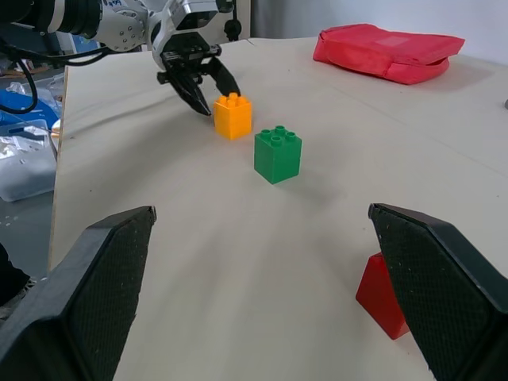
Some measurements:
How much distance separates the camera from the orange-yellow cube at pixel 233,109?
Approximately 13.2 in.

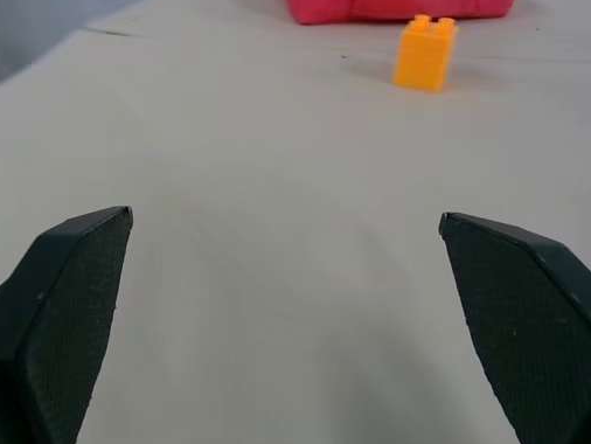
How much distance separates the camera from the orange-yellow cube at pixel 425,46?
Approximately 12.2 in.

